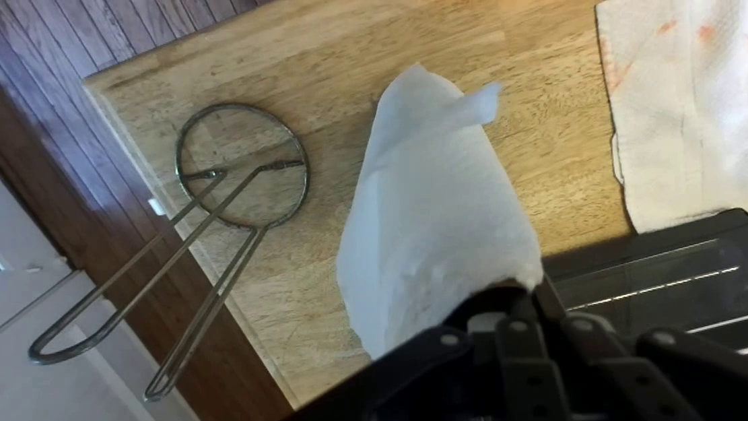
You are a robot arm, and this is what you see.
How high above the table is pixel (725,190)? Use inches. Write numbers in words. Zero inches.
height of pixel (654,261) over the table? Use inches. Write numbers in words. Two inches.
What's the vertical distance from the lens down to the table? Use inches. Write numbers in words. Eighteen inches.
